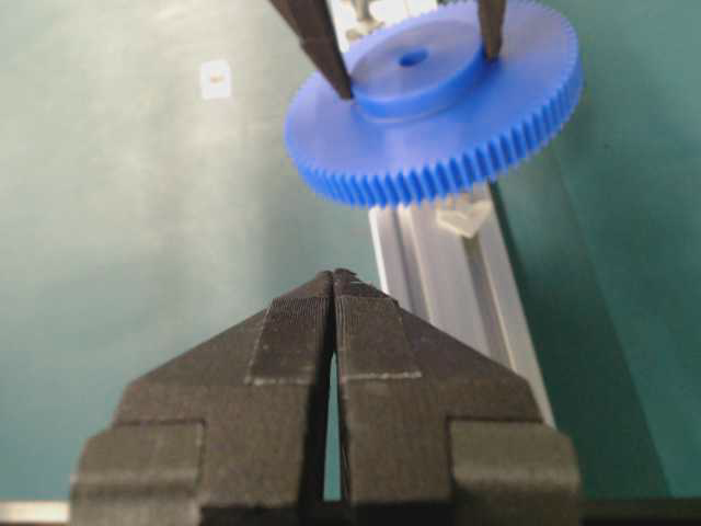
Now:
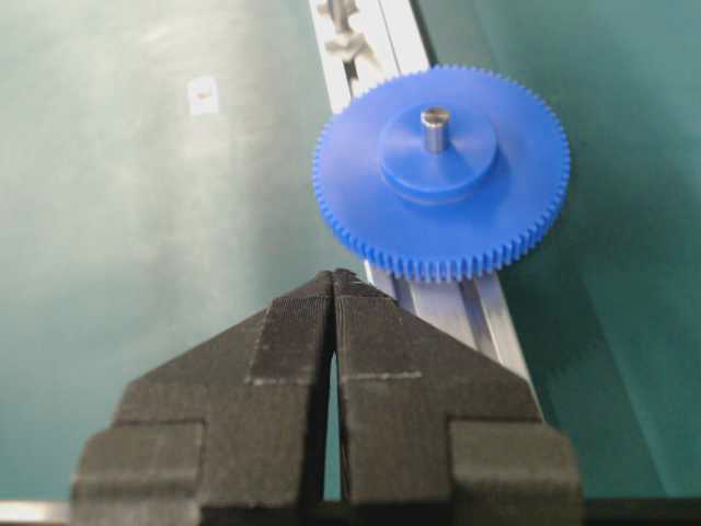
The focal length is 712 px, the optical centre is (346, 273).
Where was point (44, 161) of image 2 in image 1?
[50, 142]
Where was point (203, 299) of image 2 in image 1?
[209, 294]
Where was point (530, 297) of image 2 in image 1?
[547, 307]
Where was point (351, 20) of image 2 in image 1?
[372, 7]
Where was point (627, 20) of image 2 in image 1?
[658, 18]
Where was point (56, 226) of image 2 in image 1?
[61, 210]
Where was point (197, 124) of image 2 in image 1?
[208, 109]
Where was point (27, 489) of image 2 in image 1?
[26, 483]
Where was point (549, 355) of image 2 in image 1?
[564, 369]
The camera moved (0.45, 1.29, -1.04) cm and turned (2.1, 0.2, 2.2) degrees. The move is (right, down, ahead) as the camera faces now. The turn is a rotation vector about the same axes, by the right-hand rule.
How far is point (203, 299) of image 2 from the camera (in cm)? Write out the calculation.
Same point in image 1: (209, 294)
Lens distortion: small
With the camera's turn undone = (209, 294) rotated by (-2.1, -0.2, -2.2) degrees = (208, 325)
Disparity in y = 325 − 299 = 26 px
Pixels from centre = 325 − 273 = 52 px
Depth = (focal length × move down − pixels from centre × move ahead) ÷ disparity = (712 × 1.29 − 52 × (-1.04)) ÷ 26 = (918.48 − (-54.08)) ÷ 26 = 972.56 ÷ 26 = 37.4 cm
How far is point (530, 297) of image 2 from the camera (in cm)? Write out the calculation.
Same point in image 1: (547, 307)
Lens distortion: small
With the camera's turn undone = (547, 307) rotated by (-2.1, -0.2, -2.2) degrees = (546, 325)
Disparity in y = 325 − 297 = 28 px
Pixels from centre = 325 − 273 = 52 px
Depth = (focal length × move down − pixels from centre × move ahead) ÷ disparity = (712 × 1.29 − 52 × (-1.04)) ÷ 28 = (918.48 − (-54.08)) ÷ 28 = 972.56 ÷ 28 = 34.7 cm
